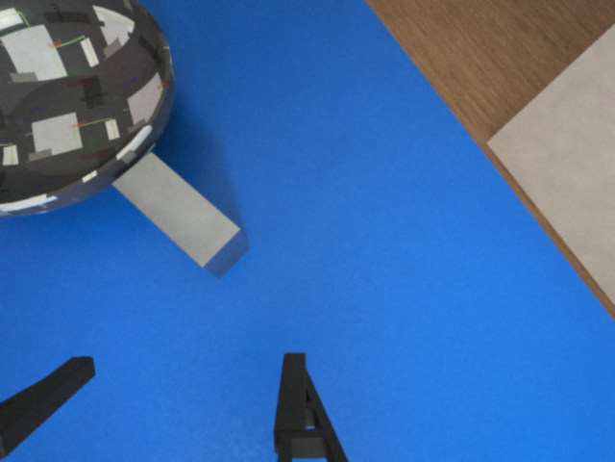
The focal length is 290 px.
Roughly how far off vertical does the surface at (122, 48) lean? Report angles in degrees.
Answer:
54
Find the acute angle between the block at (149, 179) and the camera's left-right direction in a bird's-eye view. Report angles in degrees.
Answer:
40
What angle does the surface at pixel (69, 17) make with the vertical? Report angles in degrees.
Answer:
39
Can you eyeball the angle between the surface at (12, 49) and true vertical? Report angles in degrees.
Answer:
53
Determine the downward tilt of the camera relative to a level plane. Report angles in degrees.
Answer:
72
